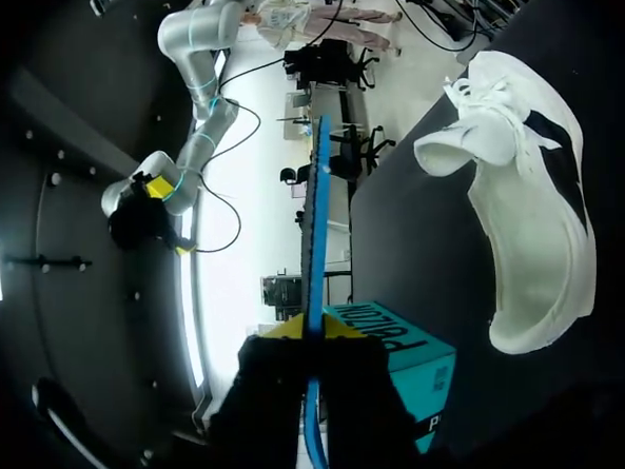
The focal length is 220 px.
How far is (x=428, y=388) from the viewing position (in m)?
0.240

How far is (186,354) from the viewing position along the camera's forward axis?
242.0 centimetres

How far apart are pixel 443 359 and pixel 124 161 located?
313.4 centimetres

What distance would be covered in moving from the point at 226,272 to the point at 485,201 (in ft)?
10.511

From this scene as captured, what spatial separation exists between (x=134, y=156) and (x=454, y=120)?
3585mm

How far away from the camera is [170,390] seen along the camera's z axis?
7.999ft

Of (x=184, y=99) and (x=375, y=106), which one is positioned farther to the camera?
(x=184, y=99)

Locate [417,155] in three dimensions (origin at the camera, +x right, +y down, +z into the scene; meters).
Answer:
(0.069, -0.052, 0.127)

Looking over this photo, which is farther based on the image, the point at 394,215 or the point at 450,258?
the point at 394,215

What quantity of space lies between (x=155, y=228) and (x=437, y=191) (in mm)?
482

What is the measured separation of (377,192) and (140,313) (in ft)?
11.241

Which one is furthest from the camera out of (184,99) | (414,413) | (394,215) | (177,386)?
(184,99)

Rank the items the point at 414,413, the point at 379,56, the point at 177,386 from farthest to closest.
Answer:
the point at 177,386 > the point at 379,56 > the point at 414,413

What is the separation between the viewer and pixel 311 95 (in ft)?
9.172

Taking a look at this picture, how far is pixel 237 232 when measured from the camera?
2765 millimetres

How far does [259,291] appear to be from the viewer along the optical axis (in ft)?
9.766

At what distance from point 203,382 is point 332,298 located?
264.4 cm

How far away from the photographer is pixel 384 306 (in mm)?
564

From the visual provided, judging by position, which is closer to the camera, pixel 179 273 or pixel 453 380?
pixel 453 380

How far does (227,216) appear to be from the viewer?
3038mm

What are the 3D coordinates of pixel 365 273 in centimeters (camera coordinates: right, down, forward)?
(17.9, 13.2, 73.4)

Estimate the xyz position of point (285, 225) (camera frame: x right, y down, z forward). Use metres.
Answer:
(-0.379, -0.132, 3.069)

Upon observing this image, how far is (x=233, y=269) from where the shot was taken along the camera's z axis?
2.982 m
